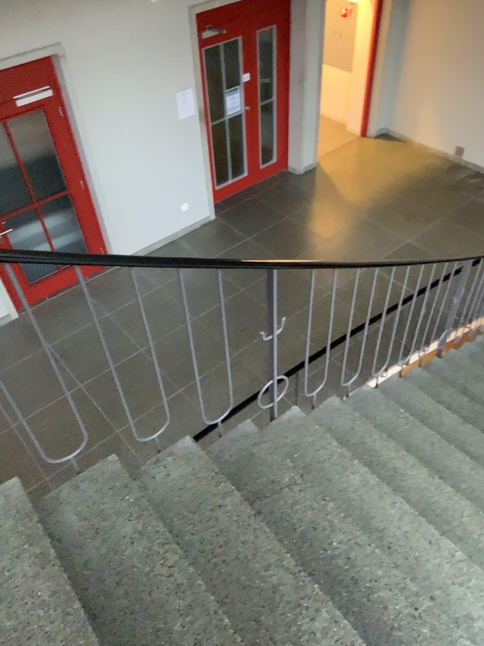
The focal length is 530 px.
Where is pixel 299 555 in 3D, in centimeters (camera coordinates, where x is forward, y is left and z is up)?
(189, -21, -85)

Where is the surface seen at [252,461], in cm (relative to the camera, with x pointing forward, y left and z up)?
(218, -5, -60)

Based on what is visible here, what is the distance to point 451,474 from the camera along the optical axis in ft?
8.22

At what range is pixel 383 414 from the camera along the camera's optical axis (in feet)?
9.51

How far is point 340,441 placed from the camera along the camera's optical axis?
2.54 m

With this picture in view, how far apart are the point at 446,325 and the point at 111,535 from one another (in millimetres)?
2601

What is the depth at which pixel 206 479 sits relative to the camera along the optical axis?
1.96 meters

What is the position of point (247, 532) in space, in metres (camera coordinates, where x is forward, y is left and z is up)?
(1.79, -0.02, -0.73)

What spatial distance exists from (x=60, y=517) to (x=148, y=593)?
387 millimetres

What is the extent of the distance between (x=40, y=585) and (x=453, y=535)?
5.20 ft

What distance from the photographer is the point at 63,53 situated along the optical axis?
469 cm

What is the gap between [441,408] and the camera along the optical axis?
306 centimetres

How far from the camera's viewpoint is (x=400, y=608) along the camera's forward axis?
177cm

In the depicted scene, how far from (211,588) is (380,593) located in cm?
59

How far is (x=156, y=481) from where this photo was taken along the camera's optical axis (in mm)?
1910

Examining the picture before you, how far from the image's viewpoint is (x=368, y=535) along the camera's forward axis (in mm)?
2031
